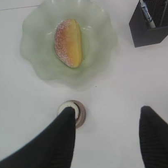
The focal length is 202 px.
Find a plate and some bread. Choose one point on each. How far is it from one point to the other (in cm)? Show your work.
Plate: pixel (33, 31), depth ~ 47.8 cm
Bread: pixel (69, 42), depth ~ 45.0 cm
Offset in the image plane ~ 9.3 cm
Depth offset = 47.8 - 45.0 = 2.8 cm
Total distance = sqrt(offset in the image plane**2 + depth offset**2) = sqrt(9.3**2 + 2.8**2) = 9.7 cm
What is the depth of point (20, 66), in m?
0.49
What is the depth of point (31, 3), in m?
0.54
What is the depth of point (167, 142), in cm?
8.0
